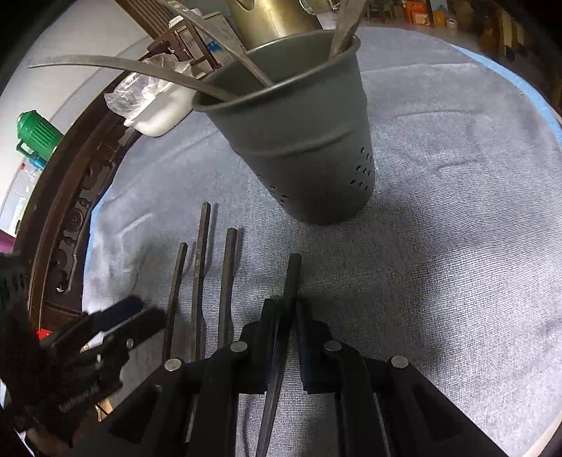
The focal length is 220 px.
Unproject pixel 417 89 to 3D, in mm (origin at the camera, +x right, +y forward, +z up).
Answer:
(143, 152, 170)

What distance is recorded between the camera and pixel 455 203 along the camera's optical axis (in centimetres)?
10.7

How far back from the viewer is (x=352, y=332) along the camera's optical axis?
0.359 ft

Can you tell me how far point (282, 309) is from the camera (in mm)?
123

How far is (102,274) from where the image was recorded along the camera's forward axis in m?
0.248

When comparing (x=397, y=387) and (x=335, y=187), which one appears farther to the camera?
(x=335, y=187)

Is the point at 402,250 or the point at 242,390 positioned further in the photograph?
the point at 402,250

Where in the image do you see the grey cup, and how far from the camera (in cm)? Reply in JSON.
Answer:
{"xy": [298, 141], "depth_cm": 7.5}

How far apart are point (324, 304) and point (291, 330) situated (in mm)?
24

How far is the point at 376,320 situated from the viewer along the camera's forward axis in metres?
0.107

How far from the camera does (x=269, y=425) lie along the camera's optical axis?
100 millimetres

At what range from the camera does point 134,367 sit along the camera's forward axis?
0.538 feet

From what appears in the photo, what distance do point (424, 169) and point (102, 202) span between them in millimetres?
561

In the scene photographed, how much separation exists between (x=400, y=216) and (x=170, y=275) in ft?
0.630

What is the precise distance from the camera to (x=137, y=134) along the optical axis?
1.483 feet

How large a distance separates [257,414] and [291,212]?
0.135m

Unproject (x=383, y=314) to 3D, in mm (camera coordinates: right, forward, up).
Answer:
(54, 106, -36)

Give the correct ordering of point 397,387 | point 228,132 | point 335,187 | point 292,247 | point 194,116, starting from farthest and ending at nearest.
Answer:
point 194,116 > point 292,247 > point 335,187 > point 228,132 > point 397,387
